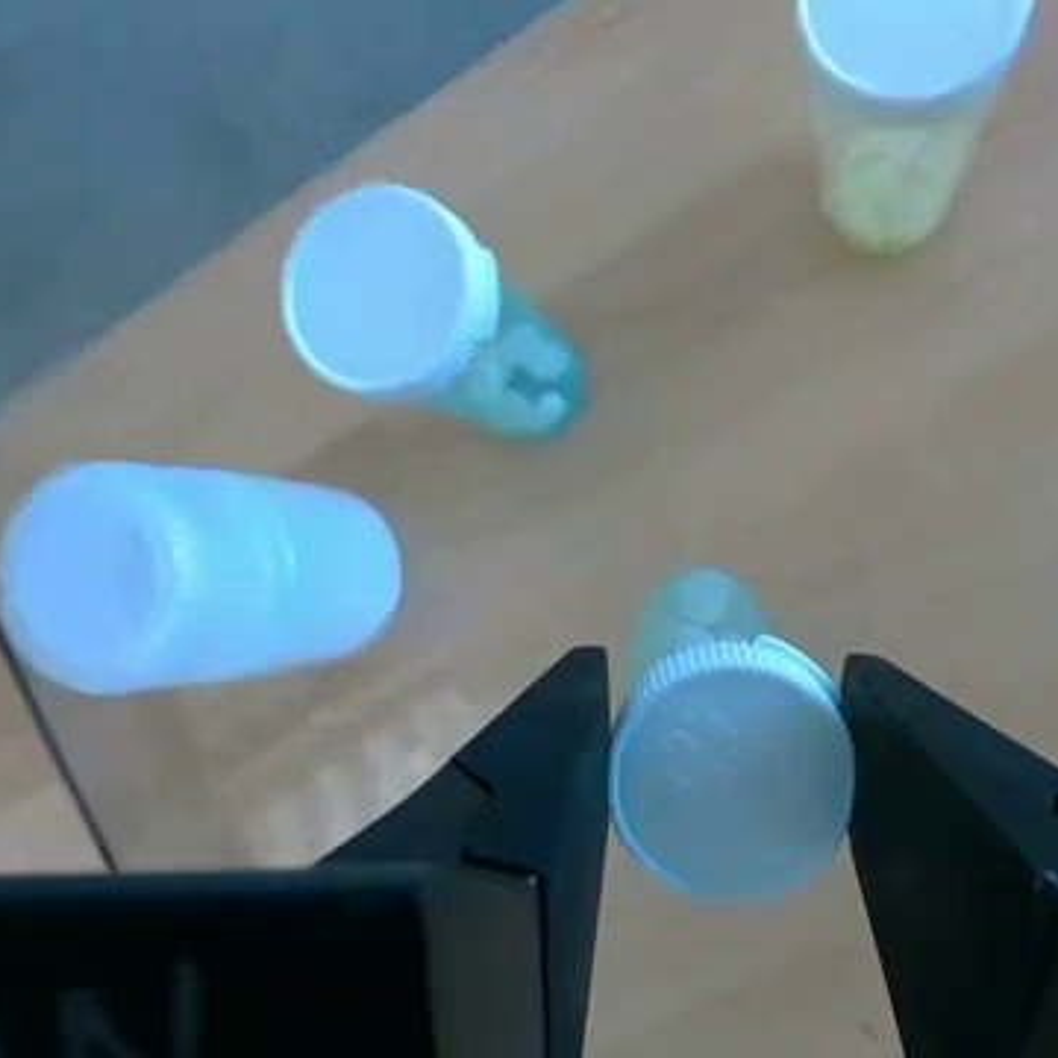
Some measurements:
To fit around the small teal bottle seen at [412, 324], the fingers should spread 24 mm.
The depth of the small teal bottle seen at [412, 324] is 118 mm.
